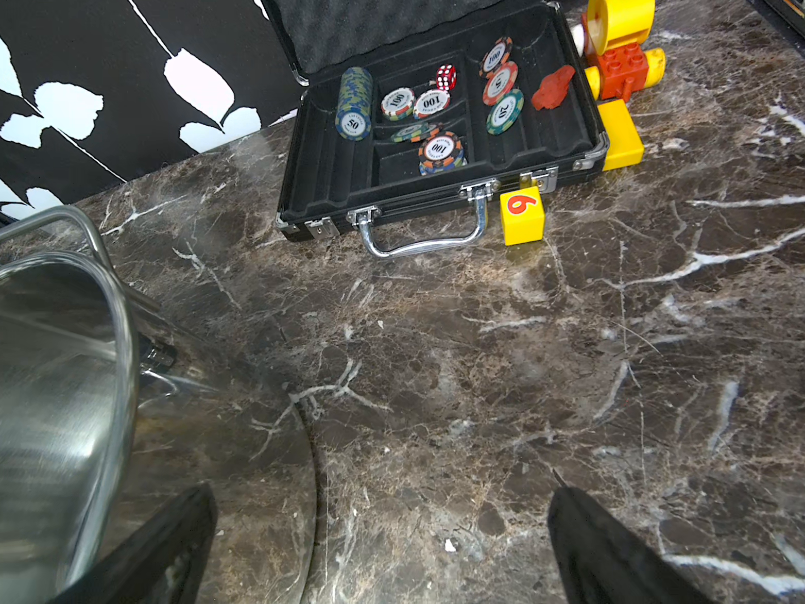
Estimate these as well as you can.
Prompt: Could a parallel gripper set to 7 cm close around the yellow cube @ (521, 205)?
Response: Yes.

